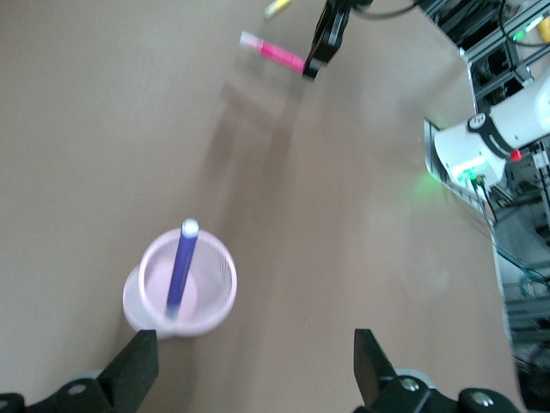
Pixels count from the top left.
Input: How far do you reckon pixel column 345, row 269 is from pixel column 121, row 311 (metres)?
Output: 0.335 m
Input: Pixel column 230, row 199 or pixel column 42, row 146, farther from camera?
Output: pixel column 230, row 199
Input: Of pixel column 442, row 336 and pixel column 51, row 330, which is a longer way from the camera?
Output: pixel column 442, row 336
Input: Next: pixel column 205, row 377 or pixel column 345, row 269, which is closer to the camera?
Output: pixel column 205, row 377
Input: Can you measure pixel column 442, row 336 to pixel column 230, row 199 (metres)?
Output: 0.473 m
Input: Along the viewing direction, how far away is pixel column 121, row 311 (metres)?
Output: 0.346 m
